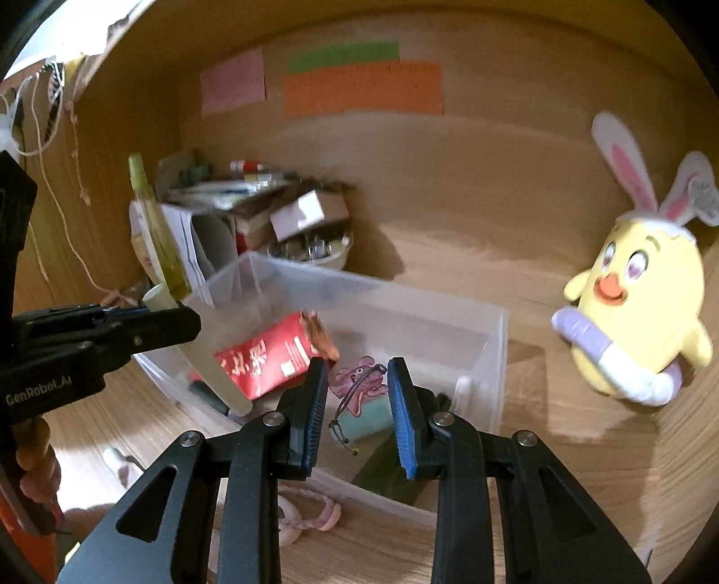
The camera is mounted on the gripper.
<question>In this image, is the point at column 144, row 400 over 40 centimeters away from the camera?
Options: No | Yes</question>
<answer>No</answer>
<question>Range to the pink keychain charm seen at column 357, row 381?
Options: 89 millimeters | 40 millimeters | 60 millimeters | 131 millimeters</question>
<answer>131 millimeters</answer>
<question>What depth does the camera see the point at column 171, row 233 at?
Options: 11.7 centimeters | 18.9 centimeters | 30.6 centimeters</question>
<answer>30.6 centimeters</answer>
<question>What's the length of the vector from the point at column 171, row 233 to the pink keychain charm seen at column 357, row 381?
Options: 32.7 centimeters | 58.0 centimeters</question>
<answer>32.7 centimeters</answer>
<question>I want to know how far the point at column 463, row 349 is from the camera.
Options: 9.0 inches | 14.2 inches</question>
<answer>9.0 inches</answer>
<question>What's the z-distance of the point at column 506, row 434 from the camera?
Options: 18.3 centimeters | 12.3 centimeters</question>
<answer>18.3 centimeters</answer>
